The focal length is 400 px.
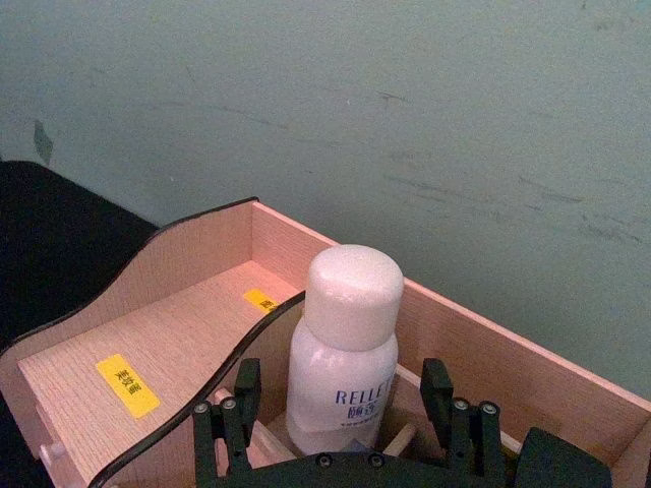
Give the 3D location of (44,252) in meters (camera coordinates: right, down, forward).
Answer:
(-0.328, 0.010, 0.467)

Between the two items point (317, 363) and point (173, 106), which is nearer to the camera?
point (317, 363)

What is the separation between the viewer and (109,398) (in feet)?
0.694

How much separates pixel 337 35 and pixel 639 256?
0.253m

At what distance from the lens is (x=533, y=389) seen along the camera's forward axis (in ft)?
0.662

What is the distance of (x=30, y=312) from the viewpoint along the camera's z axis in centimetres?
38.1

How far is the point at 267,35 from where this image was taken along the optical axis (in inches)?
13.18

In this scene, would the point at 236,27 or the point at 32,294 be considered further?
the point at 32,294

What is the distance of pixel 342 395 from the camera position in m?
0.149

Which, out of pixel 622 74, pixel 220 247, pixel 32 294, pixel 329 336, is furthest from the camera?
pixel 32 294

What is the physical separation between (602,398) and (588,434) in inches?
0.91

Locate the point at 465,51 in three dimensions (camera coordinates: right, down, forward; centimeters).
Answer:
(9.1, -12.3, 25.4)

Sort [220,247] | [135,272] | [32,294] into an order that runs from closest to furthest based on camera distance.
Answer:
[135,272], [220,247], [32,294]

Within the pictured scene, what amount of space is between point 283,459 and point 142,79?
1.442 ft

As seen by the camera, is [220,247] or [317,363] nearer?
[317,363]

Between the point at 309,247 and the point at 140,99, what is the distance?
325 mm

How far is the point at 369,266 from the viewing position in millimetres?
143

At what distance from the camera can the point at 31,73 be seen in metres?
0.595

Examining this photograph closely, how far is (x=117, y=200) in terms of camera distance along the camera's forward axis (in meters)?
0.593

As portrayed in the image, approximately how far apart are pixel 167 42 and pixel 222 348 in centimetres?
32.8

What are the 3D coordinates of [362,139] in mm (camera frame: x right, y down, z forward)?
(32, -84, 321)

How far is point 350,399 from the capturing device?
14.9 cm

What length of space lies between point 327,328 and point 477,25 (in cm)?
21.5
